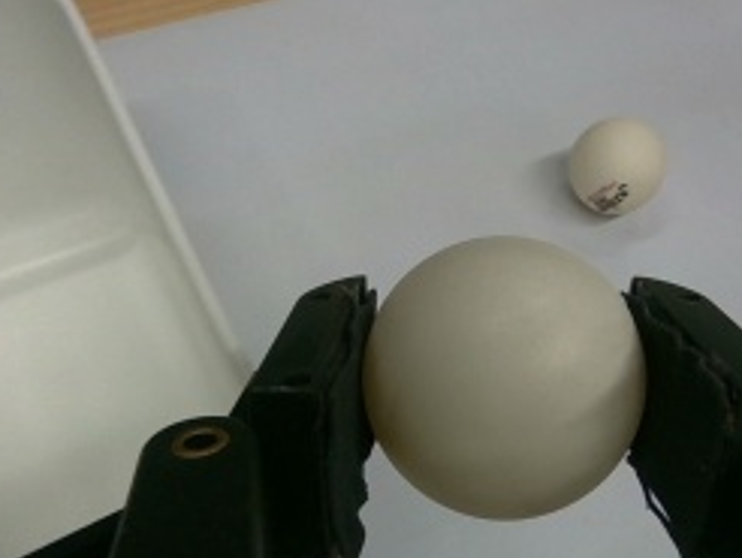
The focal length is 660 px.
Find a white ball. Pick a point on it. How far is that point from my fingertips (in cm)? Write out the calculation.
Where the fingertips would meet: pixel (493, 354), depth ≈ 11.4 cm
White ball: pixel (616, 152), depth ≈ 26.3 cm
Ahead = object depth − fingertip depth = 26.3 − 11.4 = 14.9 cm
Right of the fingertips ≈ 6.2 cm
Down from the fingertips ≈ -7.1 cm
Distance = √(ahead² + right² + down²) = √(14.9² + 6.2² + (-7.1)²) = 17.6 cm
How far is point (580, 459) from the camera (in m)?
0.08
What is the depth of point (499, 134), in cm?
30.6
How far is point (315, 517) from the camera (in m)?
0.08
